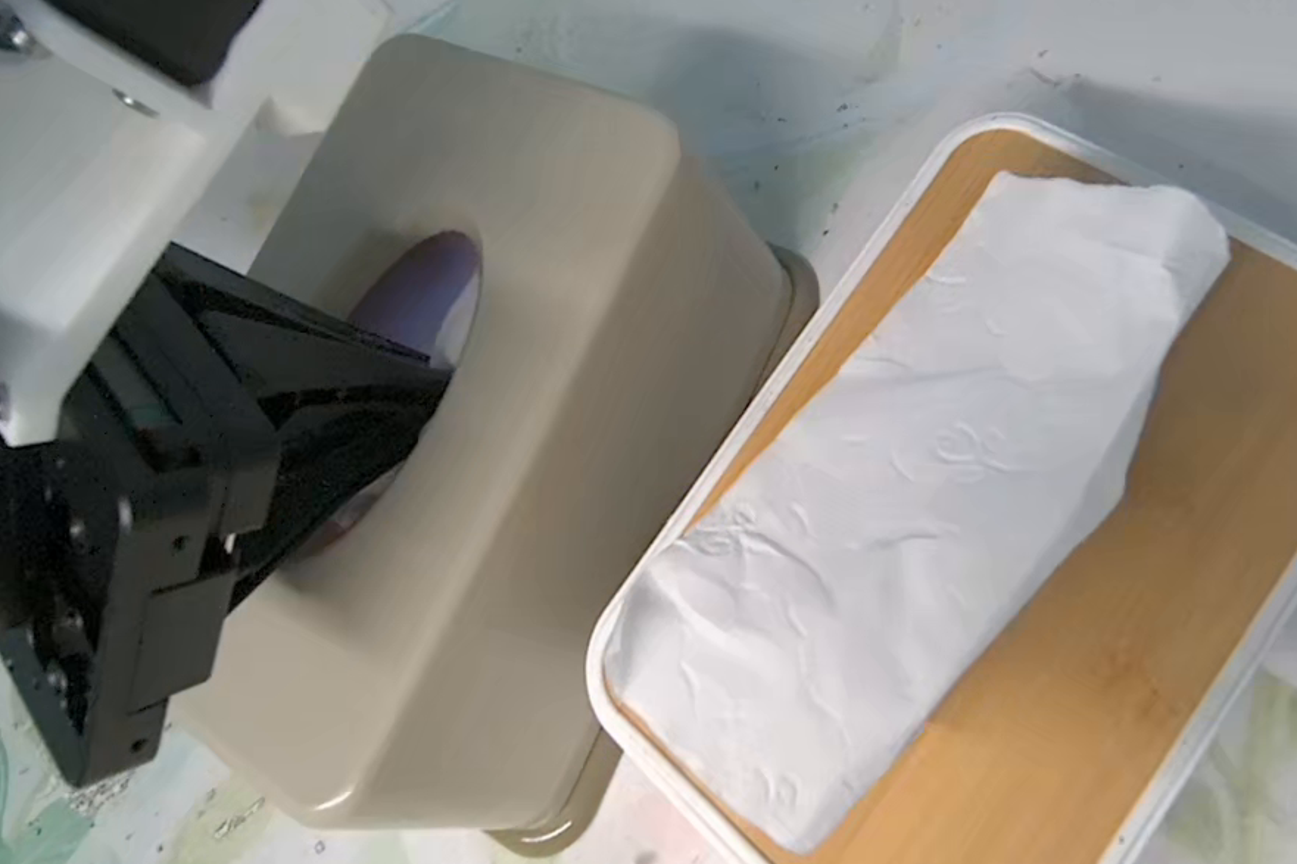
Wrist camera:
To reach the tissue box located at (1034, 783), the white tissue paper located at (807, 617) would have to move horizontally in the image, toward the right.
The way the white tissue paper located at (807, 617) must go, vertically in the frame, to land at the tissue box located at (1034, 783) is down.
